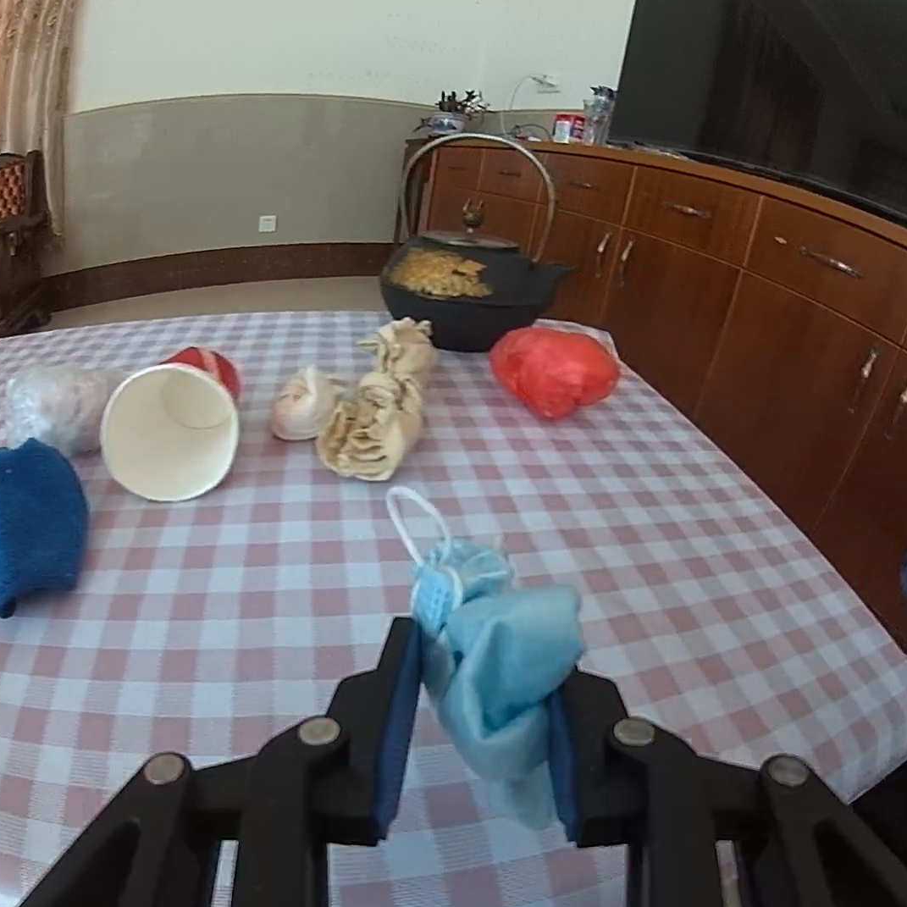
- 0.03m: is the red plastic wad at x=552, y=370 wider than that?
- yes
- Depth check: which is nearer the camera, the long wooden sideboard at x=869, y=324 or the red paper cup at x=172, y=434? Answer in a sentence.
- The red paper cup is nearer.
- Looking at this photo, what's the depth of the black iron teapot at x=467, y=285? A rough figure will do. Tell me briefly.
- Estimated at 0.37m.
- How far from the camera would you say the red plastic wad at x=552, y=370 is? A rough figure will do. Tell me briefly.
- 0.31m.
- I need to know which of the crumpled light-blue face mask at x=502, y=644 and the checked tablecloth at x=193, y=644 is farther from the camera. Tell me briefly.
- Looks like the checked tablecloth.
